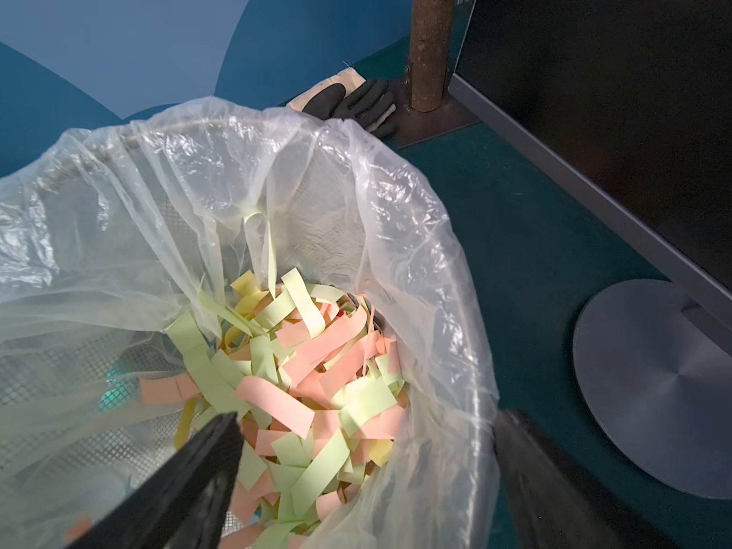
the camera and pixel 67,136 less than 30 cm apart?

yes

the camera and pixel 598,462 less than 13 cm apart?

no

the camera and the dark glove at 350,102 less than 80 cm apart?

yes

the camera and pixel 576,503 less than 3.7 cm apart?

no

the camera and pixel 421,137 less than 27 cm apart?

no

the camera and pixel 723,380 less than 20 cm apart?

no

